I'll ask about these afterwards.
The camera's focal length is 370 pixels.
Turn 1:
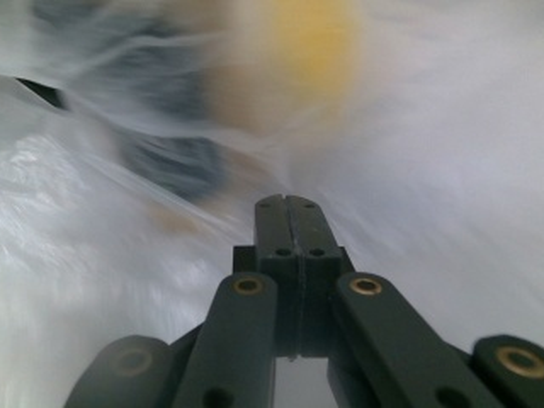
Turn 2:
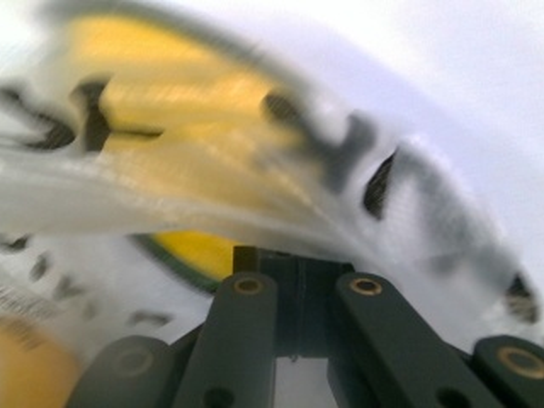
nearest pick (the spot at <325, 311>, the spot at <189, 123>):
the spot at <325, 311>
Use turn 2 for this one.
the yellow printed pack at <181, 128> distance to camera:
13.7 cm
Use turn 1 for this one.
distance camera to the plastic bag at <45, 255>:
18.8 cm
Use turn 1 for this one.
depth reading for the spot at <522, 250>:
16.5 cm
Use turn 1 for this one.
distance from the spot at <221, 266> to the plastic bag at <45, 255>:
9.6 cm
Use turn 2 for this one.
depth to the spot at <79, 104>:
13.9 cm
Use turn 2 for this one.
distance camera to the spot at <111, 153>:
13.5 cm
